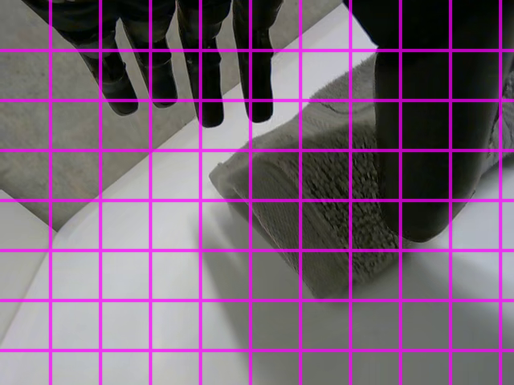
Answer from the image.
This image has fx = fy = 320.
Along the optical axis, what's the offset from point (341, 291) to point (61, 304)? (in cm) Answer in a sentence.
The depth gap between point (341, 291) and the farther point (61, 304) is 17.2 cm.
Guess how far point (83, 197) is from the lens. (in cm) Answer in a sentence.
Point (83, 197) appears at a camera distance of 63.1 cm.
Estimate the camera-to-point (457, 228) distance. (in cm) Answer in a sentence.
Seen from the camera, point (457, 228) lies at a depth of 13.5 cm.
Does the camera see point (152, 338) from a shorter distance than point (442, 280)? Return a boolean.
false
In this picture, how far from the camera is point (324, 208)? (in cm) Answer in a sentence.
Point (324, 208) has a depth from the camera of 13.3 cm.
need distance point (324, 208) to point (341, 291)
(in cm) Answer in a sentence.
The actual distance between point (324, 208) and point (341, 291) is close to 4.0 cm.
